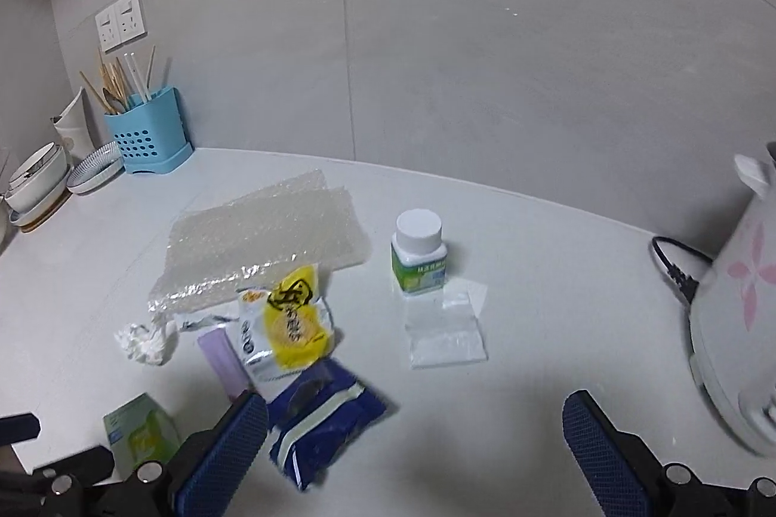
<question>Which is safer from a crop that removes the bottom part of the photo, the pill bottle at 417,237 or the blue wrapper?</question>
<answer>the pill bottle</answer>
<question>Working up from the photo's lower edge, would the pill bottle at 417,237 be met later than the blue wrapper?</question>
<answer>yes</answer>
